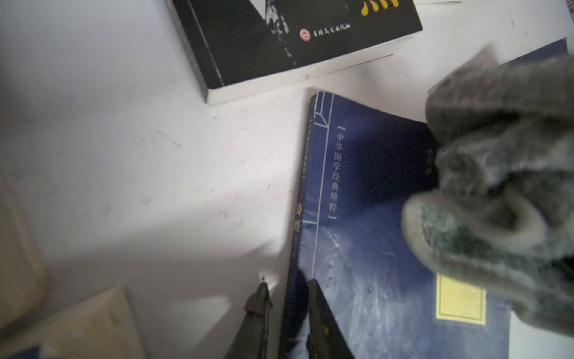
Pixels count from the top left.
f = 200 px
Say how far the tool tip is from the blue book seen at column 405, row 313. I need it in cm. About 6.9 centimetres from the blue book seen at column 405, row 313.
